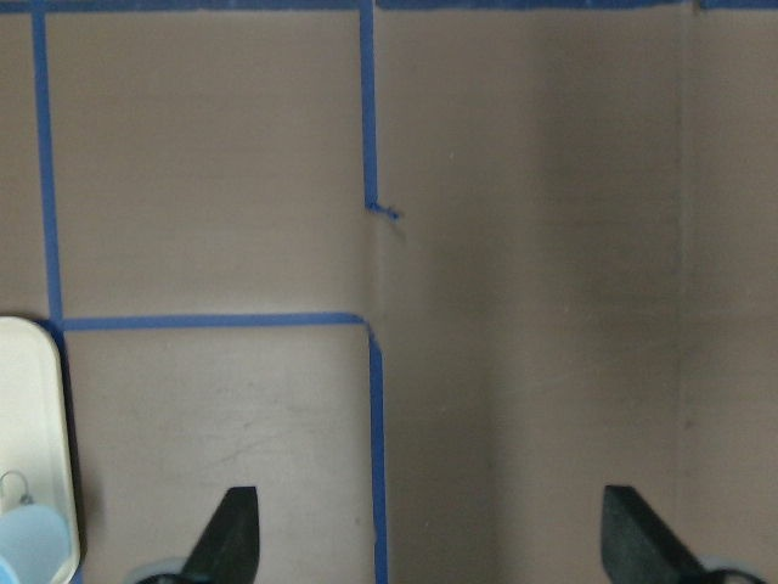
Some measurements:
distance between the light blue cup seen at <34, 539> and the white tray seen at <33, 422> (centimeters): 9
